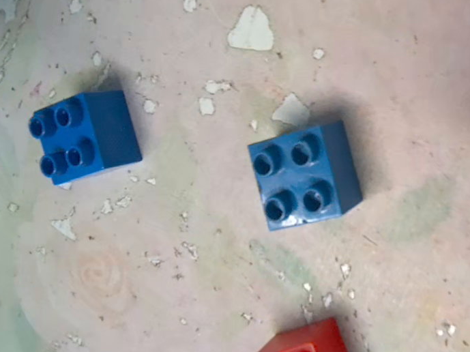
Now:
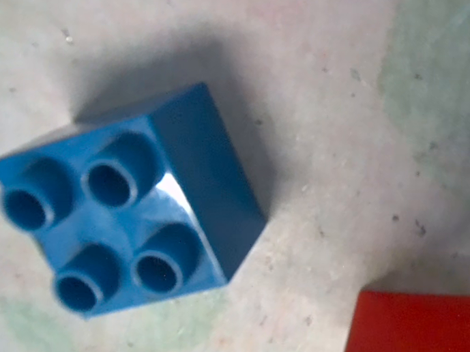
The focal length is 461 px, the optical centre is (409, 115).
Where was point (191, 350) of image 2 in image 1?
[415, 244]
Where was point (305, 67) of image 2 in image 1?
out of view
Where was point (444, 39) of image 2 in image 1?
out of view
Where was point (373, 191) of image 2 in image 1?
out of view
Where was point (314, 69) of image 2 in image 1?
out of view
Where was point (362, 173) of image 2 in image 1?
out of view
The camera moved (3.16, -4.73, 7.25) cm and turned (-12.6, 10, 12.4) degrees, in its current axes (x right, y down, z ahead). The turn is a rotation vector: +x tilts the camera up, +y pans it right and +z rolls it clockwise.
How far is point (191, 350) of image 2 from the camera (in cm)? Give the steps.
In image 1: (415, 244)
Lens distortion: small, but non-square pixels can throw off triangulation
Depth ≈ 11.8 cm
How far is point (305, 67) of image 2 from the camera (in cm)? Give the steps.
In image 1: out of view, so can't triangulate
Depth ≈ 9.2 cm
